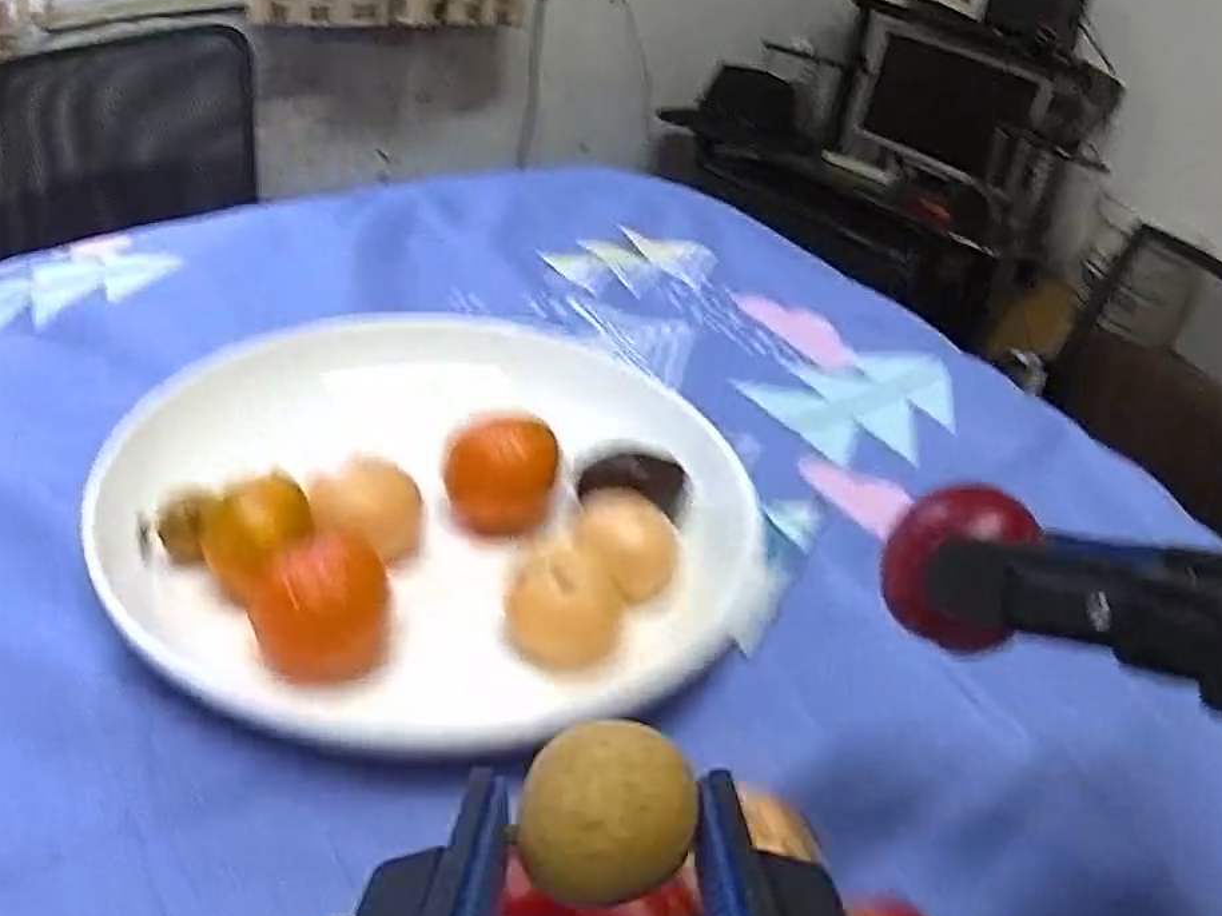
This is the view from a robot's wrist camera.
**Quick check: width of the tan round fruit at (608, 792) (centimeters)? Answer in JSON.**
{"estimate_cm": 2.5}

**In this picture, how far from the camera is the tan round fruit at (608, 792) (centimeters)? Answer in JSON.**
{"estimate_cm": 10.9}

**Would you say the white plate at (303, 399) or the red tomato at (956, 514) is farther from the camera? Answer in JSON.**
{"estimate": "white plate"}

